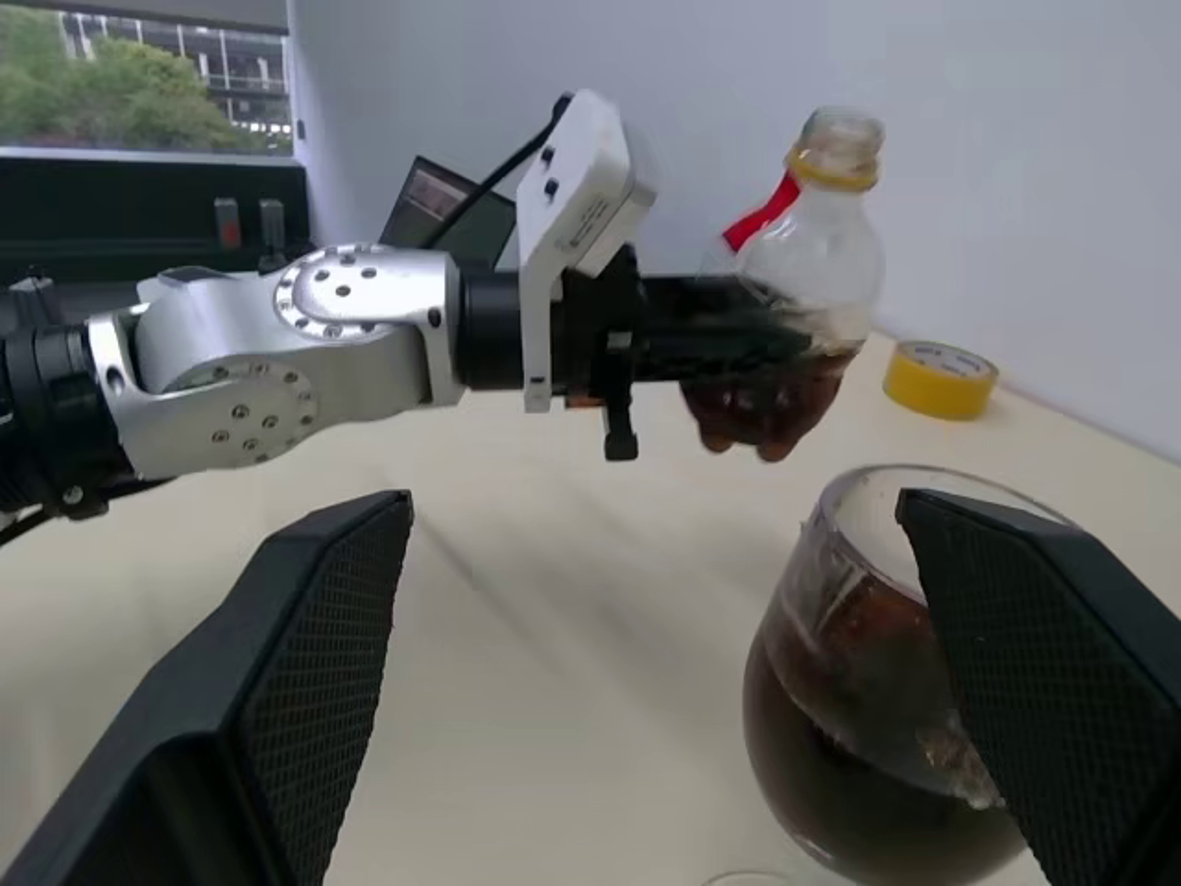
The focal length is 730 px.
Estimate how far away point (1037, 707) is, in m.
0.073
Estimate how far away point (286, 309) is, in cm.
25.6
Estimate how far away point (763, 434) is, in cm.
32.0
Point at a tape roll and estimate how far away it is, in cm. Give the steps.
Position in the image: (942, 375)
Endpoints: (891, 364), (990, 397)
Apparent size = √((990 − 891)² + (397 − 364)²) = 104 px
Physical size ≈ 8.8 cm
Depth = focal length × physical size / apparent size = 730 × 8.8 / 104 = 61.8 cm
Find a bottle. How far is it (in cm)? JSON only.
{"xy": [805, 275], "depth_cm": 27.1}
